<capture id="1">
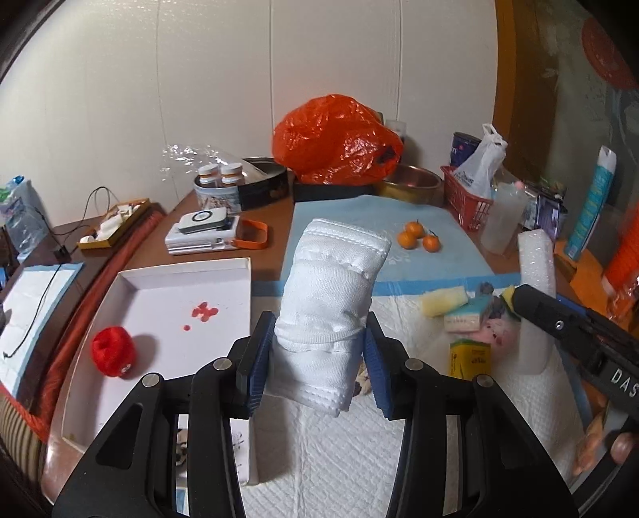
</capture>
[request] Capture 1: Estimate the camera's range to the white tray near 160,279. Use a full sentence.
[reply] From where the picture was taken, the white tray near 160,279 is about 0.350 m away.
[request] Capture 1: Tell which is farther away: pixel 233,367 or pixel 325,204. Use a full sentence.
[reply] Checking pixel 233,367 against pixel 325,204, the farther from the camera turns out to be pixel 325,204.
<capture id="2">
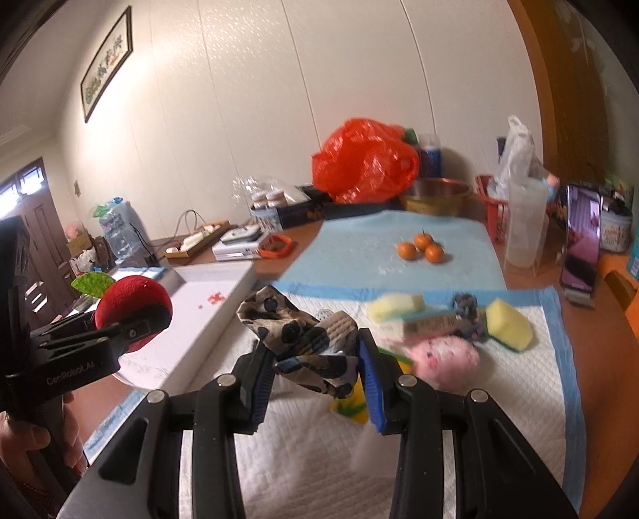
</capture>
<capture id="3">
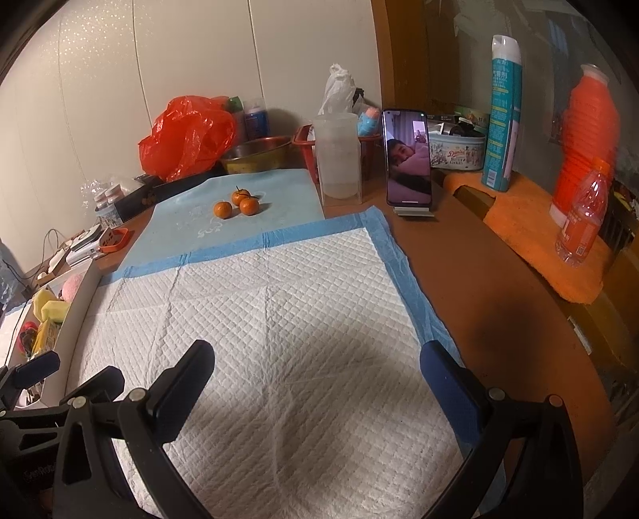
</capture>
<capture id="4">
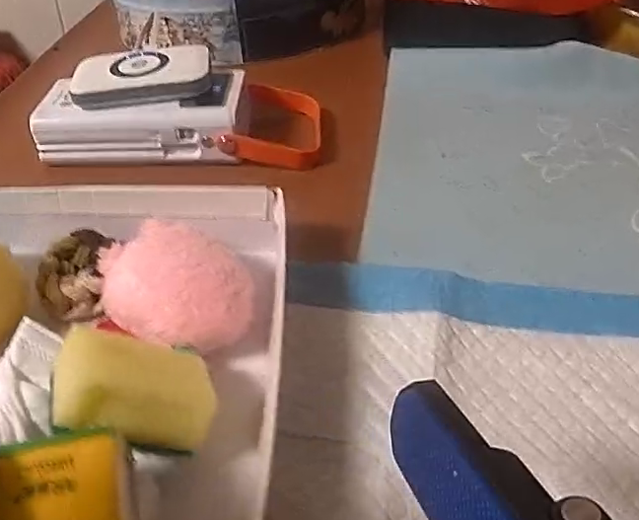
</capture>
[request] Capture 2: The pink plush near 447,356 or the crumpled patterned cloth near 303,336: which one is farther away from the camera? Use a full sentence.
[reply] Of the pink plush near 447,356 and the crumpled patterned cloth near 303,336, the one farther from the camera is the pink plush.
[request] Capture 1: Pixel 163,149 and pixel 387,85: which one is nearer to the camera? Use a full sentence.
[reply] Looking at pixel 163,149 and pixel 387,85, the camera sits closer to pixel 387,85.
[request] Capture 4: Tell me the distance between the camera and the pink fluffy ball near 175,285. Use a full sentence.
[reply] Seen from the camera, the pink fluffy ball near 175,285 lies at a depth of 0.264 m.
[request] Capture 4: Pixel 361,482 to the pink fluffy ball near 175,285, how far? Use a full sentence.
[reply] The straight-line distance between pixel 361,482 and the pink fluffy ball near 175,285 is 0.118 m.
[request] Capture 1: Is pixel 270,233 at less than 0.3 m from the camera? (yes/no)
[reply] no
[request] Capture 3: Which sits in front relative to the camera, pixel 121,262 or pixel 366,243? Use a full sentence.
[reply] Pixel 121,262 and pixel 366,243 differ in depth, and the closer of them is pixel 366,243.
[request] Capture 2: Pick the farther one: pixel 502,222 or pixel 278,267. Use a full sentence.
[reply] Ranking pixel 502,222 and pixel 278,267 by depth, the farther comes out as pixel 278,267.
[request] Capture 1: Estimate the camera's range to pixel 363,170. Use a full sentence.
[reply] The z-distance from the camera to pixel 363,170 is 0.502 m.
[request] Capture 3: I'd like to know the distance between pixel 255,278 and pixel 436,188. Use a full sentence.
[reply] A string stretched from pixel 255,278 to pixel 436,188 would measure 0.374 m.
